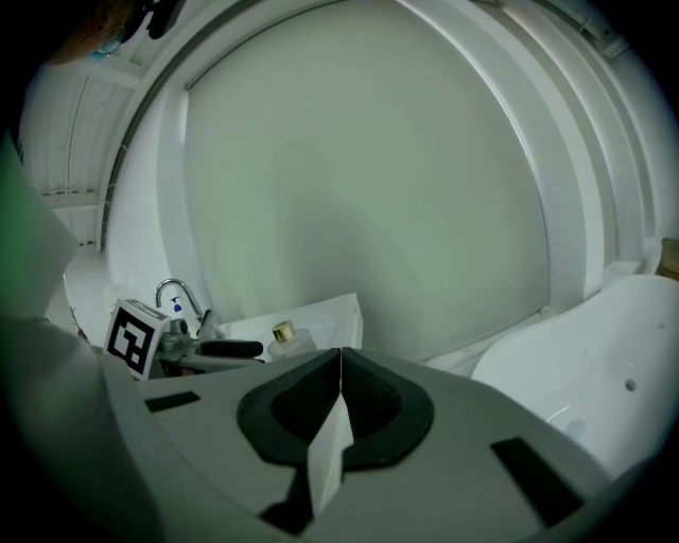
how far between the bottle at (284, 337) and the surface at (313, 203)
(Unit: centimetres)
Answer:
44.6 centimeters
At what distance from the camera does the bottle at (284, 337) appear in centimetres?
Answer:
20.5 centimeters
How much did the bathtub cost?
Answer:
The photo can't tell.
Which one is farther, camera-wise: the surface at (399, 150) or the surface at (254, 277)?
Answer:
the surface at (254, 277)
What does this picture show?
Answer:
A fisheye view past a gripper of a white bathroom-like space with a sink, a chrome tap, a bathtub and a large pale panel.
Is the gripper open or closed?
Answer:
The gripper looks closed, with its fingertips together.
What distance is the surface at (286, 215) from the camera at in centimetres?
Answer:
54.0 centimeters
